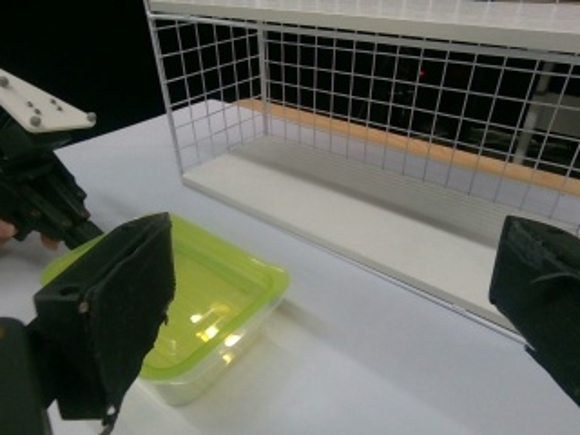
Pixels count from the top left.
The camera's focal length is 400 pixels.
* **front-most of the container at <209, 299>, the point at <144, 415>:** point at <144, 415>
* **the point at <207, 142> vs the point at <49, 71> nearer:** point at <207, 142>
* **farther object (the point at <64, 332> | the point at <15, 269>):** point at <15, 269>
